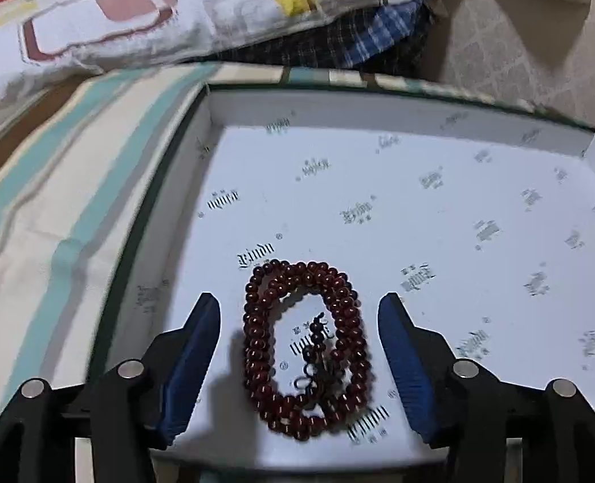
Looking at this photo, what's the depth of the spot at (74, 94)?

Close to 28.9 cm.

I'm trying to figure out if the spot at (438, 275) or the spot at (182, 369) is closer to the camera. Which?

The spot at (182, 369) is closer.

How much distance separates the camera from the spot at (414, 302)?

About 15.4 cm from the camera.

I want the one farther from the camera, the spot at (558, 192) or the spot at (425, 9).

The spot at (425, 9) is further.

